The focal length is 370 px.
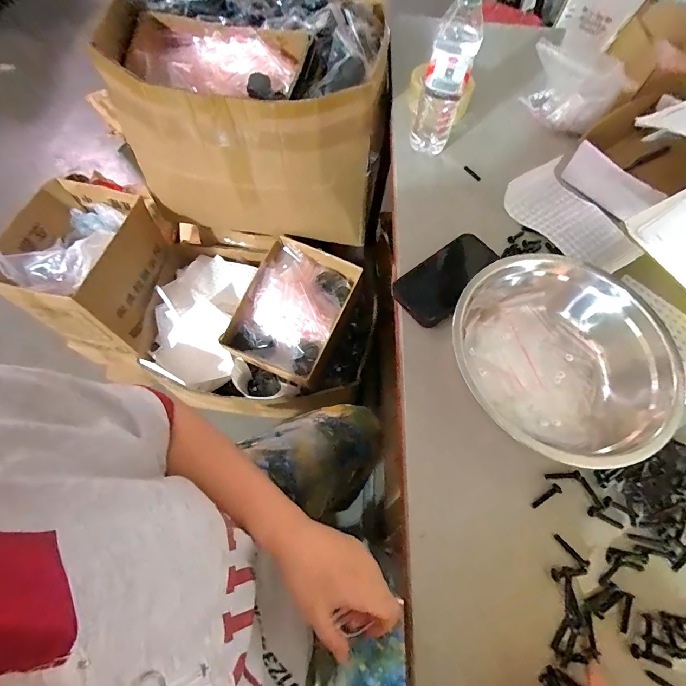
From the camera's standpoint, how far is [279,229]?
939 mm

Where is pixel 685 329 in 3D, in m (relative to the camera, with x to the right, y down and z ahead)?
(0.474, -0.018, 0.505)

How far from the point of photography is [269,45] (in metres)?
0.669

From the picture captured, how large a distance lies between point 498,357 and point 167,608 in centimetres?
41.6

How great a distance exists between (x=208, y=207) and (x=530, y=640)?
97.9 centimetres

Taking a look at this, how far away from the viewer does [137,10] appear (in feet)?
2.326

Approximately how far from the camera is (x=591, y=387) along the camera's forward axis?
18.01 inches

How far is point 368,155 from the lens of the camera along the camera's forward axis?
28.71 inches

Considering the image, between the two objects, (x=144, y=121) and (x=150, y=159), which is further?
(x=150, y=159)

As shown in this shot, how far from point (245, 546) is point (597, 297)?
45.8 cm

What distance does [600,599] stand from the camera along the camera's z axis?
370mm

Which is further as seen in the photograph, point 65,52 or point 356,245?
point 65,52

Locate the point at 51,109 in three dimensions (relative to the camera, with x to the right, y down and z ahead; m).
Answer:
(-1.613, -1.289, 2.018)

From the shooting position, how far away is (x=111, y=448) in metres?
0.267

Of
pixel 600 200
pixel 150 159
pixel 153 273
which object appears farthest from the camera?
pixel 153 273

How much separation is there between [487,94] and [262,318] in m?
0.689

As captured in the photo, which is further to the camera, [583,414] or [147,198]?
[147,198]

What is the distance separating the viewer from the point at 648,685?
0.345 m

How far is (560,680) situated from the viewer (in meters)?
0.341

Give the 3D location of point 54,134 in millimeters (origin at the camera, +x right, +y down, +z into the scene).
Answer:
(-1669, -1205, 2112)

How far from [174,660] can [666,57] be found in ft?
3.710

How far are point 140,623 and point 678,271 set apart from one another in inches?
23.81

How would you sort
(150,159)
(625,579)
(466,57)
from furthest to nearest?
(150,159) → (466,57) → (625,579)
